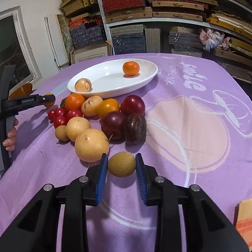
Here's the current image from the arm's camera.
> Between the small yellow-brown fruit seen at (121, 164) and the large pale yellow fruit seen at (92, 144), what's closest to the camera?
The small yellow-brown fruit is closest.
> With the spot at pixel (203, 45) as zero, what's the depth of the spot at pixel (115, 53)? Roughly is fine.
That's about 49 centimetres.
> From where this photo was taken, how far away is the spot at pixel (142, 105)? Roughly is fine.
Around 18 centimetres.
> The large pale yellow fruit seen at (92, 144) and the small yellow-brown fruit seen at (121, 164): distance? Roughly is fine.
Just about 5 centimetres.
> Work out whether the spot at pixel (27, 74) or the spot at pixel (154, 188) is the more distant one.
The spot at pixel (27, 74), it's more distant.
> Tell me how far into the scene the spot at pixel (109, 163) sits, measured from the camera. Roughly is fine.
11 centimetres, roughly.
> How far away from the viewer does the spot at pixel (138, 133) sit? Roughly is fine.
Close to 15 centimetres.
> Estimate how far the spot at pixel (115, 53) lies from the spot at pixel (142, 105) in the physical scene. Roughly is fine.
140 centimetres or so.
